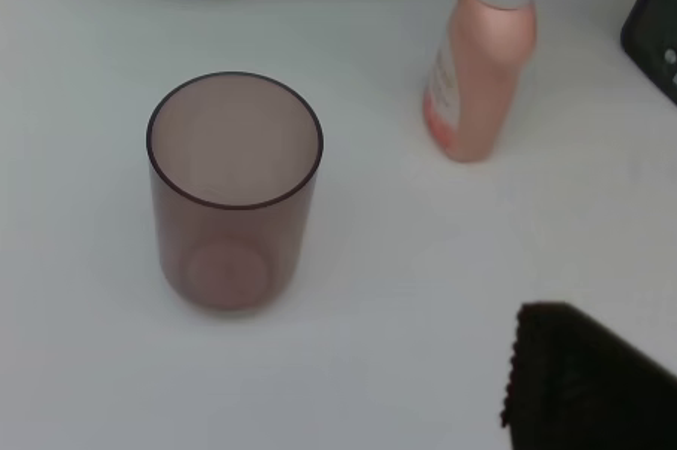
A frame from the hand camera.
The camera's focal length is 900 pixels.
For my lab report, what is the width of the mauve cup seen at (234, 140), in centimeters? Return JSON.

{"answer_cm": 6.2}

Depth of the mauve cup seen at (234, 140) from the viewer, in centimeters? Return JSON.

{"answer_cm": 39.9}

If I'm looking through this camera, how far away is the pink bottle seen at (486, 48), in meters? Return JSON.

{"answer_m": 0.418}

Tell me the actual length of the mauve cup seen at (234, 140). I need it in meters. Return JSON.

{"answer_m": 0.105}

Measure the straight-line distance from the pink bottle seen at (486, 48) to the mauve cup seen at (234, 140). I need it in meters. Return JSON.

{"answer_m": 0.125}

